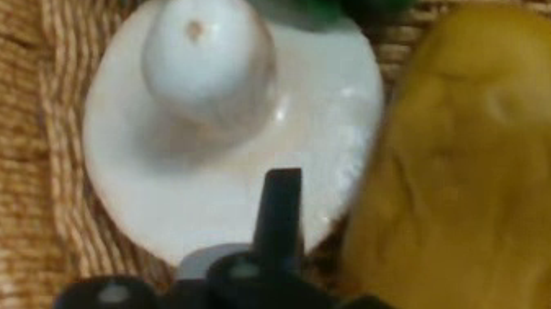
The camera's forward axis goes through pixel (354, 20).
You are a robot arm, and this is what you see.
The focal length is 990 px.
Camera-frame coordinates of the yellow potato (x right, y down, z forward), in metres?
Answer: (0.023, 0.041, 0.208)
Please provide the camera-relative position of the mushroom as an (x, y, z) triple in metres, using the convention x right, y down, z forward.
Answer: (-0.027, 0.014, 0.200)
